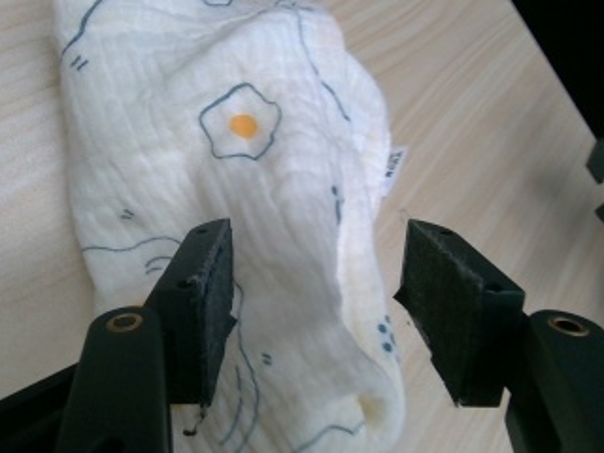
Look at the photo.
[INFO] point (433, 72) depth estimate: 10 inches
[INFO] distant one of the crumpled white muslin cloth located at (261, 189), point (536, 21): Point (536, 21)
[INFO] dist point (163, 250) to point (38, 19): 4 inches
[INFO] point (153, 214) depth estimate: 5 inches
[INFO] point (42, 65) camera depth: 5 inches
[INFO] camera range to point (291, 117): 5 inches
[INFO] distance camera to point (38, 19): 6 inches
